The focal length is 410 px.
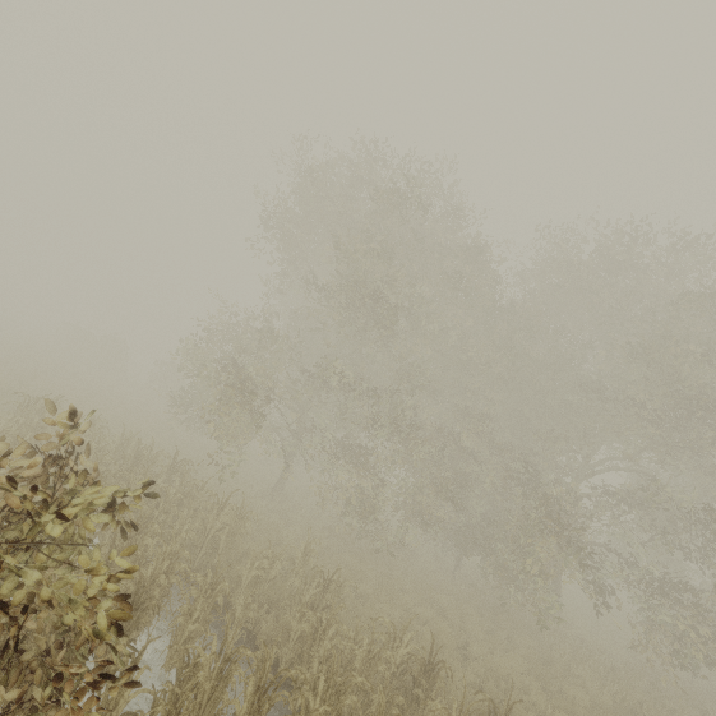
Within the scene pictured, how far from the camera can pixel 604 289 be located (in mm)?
19635

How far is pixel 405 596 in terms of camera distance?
13.5m

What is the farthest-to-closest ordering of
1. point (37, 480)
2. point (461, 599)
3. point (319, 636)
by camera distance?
point (461, 599), point (319, 636), point (37, 480)

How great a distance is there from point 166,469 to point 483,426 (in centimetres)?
1127

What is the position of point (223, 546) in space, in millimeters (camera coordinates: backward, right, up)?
(-10751, -3416, -4816)

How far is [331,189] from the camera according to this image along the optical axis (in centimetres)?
2118

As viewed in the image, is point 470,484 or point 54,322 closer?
point 470,484

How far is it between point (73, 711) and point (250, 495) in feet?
49.7

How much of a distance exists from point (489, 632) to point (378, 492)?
6076mm

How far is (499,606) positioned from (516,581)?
1.72 metres

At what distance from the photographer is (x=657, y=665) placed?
1823 centimetres

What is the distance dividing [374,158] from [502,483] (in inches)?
605

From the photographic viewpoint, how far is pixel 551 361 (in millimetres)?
17194

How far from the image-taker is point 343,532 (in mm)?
18060

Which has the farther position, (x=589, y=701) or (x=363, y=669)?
(x=589, y=701)

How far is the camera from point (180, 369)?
1774 cm

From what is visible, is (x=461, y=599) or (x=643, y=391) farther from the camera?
(x=461, y=599)

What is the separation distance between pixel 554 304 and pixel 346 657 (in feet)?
60.9

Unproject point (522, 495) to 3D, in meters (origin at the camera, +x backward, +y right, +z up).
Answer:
(-16.09, 6.47, -5.35)

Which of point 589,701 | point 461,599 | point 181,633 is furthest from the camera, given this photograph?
point 461,599

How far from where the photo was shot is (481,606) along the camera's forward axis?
55.5ft
